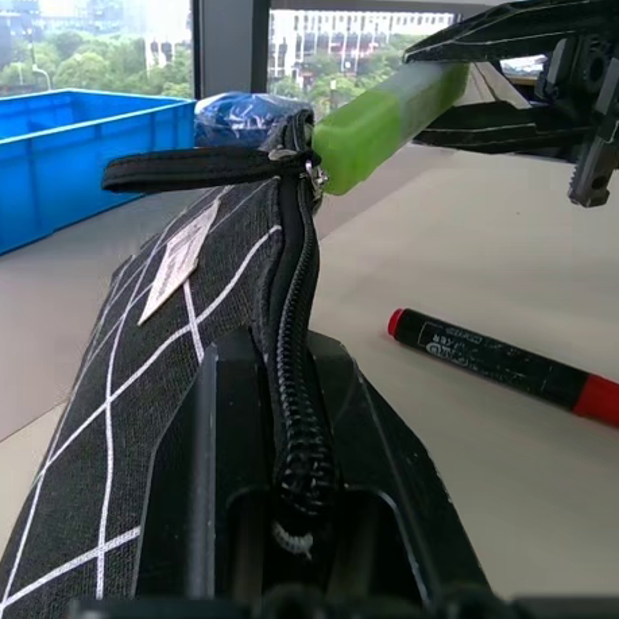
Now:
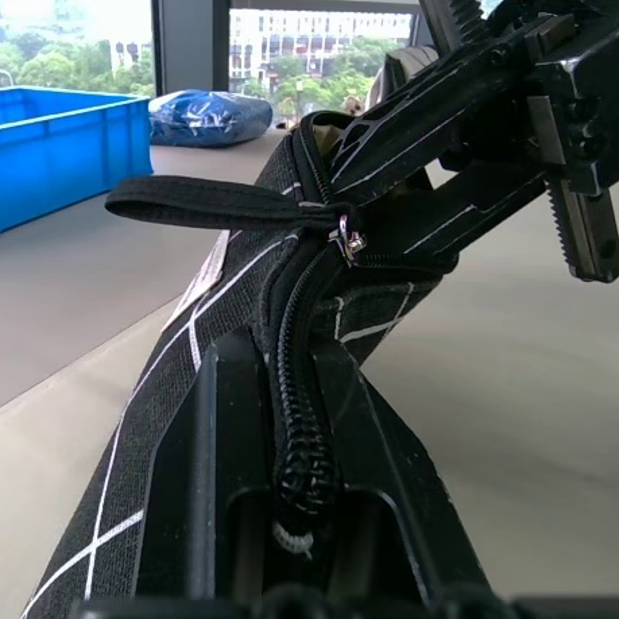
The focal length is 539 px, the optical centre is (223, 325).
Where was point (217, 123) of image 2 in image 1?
[260, 125]
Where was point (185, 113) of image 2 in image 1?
[228, 116]
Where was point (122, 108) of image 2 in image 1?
[169, 111]
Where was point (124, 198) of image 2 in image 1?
moved
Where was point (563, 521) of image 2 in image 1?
out of view
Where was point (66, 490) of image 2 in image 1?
hidden
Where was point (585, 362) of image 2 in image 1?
out of view
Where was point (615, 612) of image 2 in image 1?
on the gripper
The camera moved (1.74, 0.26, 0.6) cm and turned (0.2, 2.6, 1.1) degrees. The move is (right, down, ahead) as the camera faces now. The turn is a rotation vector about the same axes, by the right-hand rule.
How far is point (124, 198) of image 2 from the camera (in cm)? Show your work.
Match in image 1: it moved, so can't triangulate
Depth by eye ~ 11.2 cm
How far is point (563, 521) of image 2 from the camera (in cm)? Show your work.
Match in image 1: out of view, so can't triangulate
Depth by eye ~ 16.9 cm
